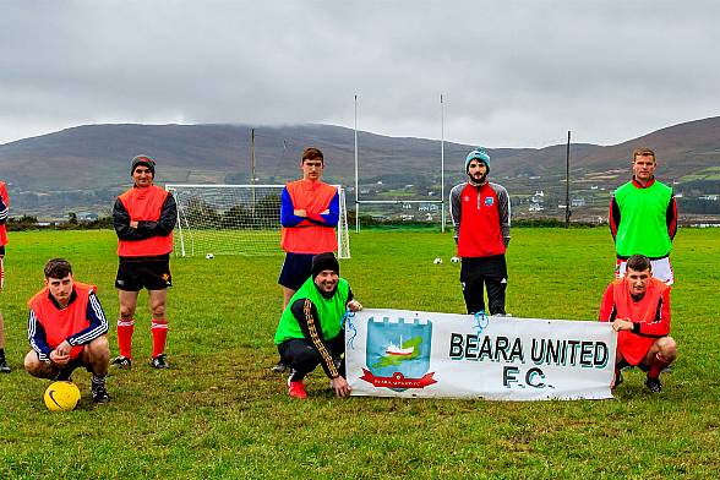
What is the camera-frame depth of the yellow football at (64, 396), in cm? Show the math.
Edge pixels: (43, 396), (81, 396)
Physical size across the view ≈ 30.3 cm
Apparent size = 81 - 43 = 38 px
Focal length ≈ 790 px
Distance = focal length × physical size / apparent size = 790 × 30.3 / 38 = 629.9 cm
